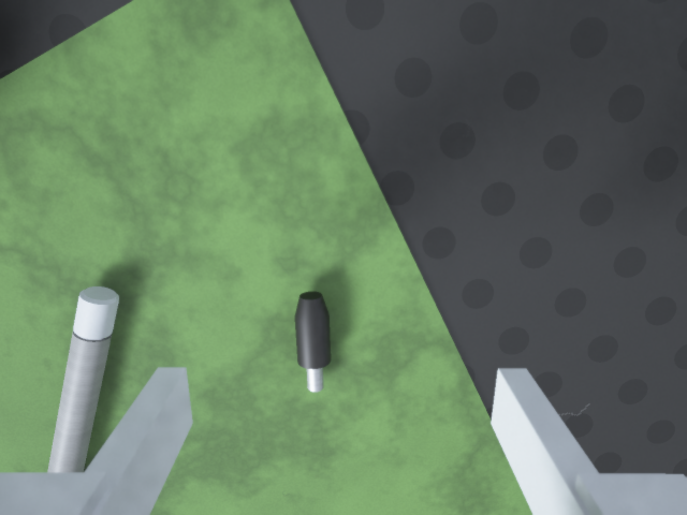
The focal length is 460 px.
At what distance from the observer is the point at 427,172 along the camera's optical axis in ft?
0.461

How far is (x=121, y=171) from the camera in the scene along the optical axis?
0.450 ft

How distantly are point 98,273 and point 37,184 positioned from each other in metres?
0.032

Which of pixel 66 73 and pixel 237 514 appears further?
pixel 237 514

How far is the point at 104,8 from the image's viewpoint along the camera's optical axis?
4.91 inches

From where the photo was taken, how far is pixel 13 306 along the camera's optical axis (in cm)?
14.9

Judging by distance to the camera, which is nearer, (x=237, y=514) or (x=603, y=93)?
(x=603, y=93)

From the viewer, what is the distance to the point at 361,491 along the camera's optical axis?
176 mm

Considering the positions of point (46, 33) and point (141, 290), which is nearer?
point (46, 33)

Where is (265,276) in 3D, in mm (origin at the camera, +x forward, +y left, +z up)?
(149, 25, -6)

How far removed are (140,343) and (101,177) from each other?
2.20 inches

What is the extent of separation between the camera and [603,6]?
128 mm

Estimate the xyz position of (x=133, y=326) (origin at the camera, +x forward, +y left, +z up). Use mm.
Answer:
(153, 70, -23)

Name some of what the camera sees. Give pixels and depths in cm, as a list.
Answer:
- marker (83, 379): 14.6 cm
- plug (312, 337): 14.3 cm

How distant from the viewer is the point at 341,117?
0.440 ft

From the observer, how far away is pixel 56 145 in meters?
0.134

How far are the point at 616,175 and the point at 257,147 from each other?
0.364 feet

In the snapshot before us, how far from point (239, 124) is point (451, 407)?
12.0 centimetres
